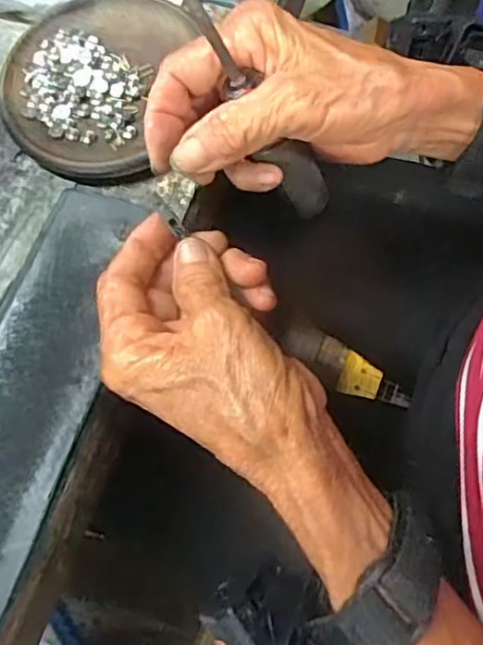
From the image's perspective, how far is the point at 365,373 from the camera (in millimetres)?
468

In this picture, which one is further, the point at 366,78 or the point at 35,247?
the point at 35,247

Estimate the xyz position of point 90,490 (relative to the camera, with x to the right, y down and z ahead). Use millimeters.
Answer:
(-68, 76, 308)

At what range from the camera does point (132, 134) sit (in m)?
0.319

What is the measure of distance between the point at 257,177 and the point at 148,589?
77.1cm

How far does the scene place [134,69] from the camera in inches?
13.11

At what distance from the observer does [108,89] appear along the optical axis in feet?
1.087

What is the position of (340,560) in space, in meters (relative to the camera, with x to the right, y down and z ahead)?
(0.035, 0.079, 0.216)

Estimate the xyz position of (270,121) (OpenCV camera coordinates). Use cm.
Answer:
(1.2, -7.9, 23.0)

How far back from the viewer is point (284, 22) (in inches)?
9.09

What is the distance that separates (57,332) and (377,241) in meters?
0.229

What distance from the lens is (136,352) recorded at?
234 millimetres

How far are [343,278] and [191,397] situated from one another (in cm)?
23.7

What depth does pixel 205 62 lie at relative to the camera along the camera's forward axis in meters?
0.239

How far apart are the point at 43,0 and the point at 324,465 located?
0.298 meters

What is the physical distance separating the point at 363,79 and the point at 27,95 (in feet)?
0.630

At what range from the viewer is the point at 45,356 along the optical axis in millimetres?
288

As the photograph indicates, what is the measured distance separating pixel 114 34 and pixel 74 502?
0.247m

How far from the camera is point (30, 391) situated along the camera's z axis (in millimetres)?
284
